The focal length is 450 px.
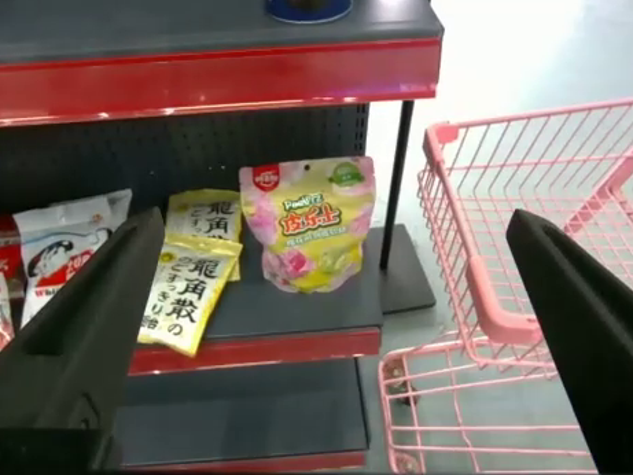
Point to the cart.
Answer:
[464,267]

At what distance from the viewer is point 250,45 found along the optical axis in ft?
0.990

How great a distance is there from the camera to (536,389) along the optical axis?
1080 mm

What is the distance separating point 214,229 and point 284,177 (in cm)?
20.3

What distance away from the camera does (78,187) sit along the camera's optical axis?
0.753 meters

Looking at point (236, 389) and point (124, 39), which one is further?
point (236, 389)

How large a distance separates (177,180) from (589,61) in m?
2.063

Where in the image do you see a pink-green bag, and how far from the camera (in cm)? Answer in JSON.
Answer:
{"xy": [308, 227], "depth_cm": 59.3}

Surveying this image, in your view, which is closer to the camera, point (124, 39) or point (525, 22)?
point (124, 39)

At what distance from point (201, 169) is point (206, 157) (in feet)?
0.086

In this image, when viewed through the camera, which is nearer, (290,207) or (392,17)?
(392,17)

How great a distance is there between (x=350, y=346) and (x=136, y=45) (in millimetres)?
485

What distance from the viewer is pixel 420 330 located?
1217 millimetres

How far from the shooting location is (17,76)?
0.287 m

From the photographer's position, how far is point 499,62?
2.047 metres

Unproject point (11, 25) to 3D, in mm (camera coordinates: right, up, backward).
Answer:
(-224, 156, -318)

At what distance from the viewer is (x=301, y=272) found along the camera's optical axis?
638 millimetres

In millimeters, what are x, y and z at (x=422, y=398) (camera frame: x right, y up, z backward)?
(248, -382, -1065)

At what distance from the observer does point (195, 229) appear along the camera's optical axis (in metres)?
0.714
